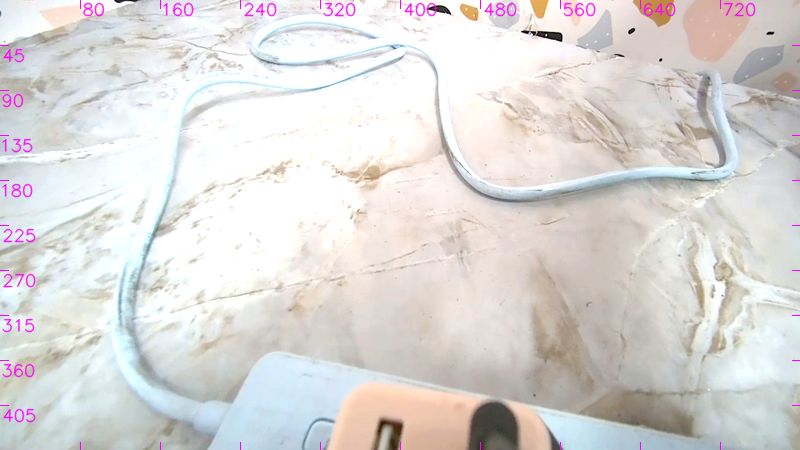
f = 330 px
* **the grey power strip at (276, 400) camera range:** 11 centimeters.
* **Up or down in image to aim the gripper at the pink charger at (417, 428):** Up.
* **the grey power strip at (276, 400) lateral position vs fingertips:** 6 centimeters to the left.
